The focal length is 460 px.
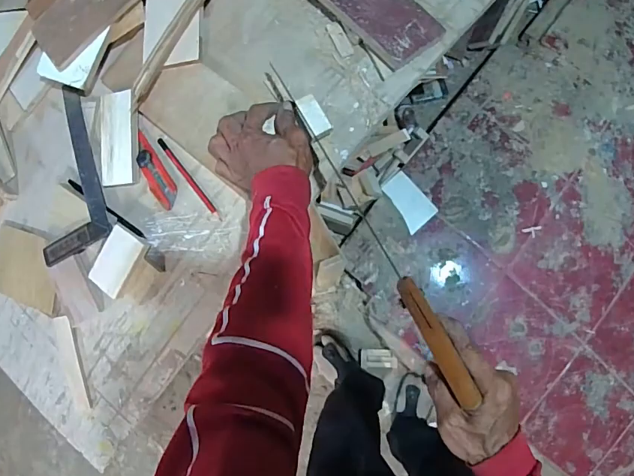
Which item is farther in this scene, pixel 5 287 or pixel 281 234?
pixel 5 287

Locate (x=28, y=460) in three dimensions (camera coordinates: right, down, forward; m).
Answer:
(-1.132, 0.815, 1.373)

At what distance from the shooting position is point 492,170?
3.703 ft

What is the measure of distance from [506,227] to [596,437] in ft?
2.188

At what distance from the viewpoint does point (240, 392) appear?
30.5cm

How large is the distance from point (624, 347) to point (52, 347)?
134.6 centimetres

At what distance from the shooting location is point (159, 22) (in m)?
0.548

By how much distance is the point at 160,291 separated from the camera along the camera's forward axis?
0.577 meters

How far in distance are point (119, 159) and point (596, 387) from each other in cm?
125.5

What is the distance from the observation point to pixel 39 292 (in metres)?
0.593

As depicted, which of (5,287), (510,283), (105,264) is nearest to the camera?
(105,264)

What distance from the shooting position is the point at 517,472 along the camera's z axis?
340 millimetres

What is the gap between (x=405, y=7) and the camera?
21.04 inches

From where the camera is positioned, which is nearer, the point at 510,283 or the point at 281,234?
the point at 281,234

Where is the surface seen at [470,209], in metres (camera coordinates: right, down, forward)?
(0.389, -0.078, 1.135)

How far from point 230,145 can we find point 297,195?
0.109 m

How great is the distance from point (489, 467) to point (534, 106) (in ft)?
3.449

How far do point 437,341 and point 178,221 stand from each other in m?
0.361

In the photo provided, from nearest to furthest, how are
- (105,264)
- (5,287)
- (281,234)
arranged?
(281,234) → (105,264) → (5,287)

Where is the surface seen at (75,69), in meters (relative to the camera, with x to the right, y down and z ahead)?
(-0.332, -0.244, 0.550)

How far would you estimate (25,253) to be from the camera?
59.6 centimetres

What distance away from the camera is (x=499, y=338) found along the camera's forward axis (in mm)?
1114

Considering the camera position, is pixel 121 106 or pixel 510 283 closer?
pixel 121 106
